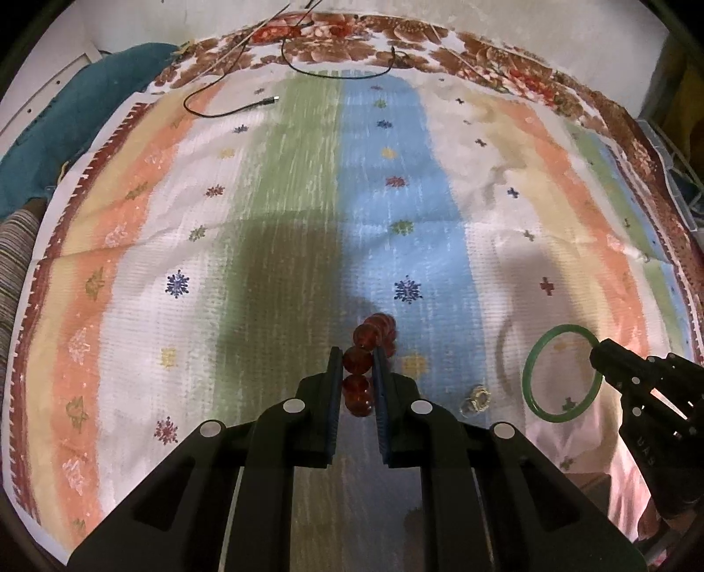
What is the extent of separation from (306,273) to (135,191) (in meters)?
0.269

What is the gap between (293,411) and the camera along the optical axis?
7.3cm

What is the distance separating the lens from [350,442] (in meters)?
0.157

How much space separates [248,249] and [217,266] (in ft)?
0.099

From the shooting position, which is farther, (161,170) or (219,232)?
(161,170)

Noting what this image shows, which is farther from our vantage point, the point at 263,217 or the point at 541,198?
the point at 541,198

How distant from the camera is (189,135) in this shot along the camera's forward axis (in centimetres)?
28.2

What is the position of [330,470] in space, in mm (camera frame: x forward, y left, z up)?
(147, 17, -117)

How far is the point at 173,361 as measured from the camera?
0.165m

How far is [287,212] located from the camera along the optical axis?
23.2cm

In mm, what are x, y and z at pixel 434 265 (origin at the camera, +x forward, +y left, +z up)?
(218, -64, 21)

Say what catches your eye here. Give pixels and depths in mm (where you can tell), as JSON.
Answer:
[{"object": "teal fabric", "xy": [79, 115]}, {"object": "bangle", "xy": [535, 374]}, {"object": "colourful striped cloth", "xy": [308, 185], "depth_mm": 248}, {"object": "black cable", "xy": [229, 112]}, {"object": "red bead bracelet", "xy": [362, 361]}]

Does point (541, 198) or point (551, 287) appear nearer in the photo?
point (551, 287)

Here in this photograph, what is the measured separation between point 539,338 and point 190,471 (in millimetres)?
249

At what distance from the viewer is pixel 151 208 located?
0.750 feet

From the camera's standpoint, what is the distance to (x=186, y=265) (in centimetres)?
19.7

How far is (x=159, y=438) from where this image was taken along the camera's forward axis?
13.8cm

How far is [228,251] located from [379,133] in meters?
0.228
